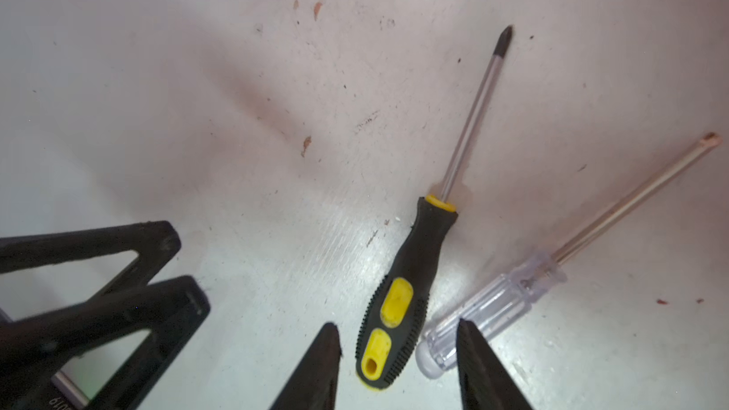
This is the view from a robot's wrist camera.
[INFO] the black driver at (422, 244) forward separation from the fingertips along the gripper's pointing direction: 3.9 cm
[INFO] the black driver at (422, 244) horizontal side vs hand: right
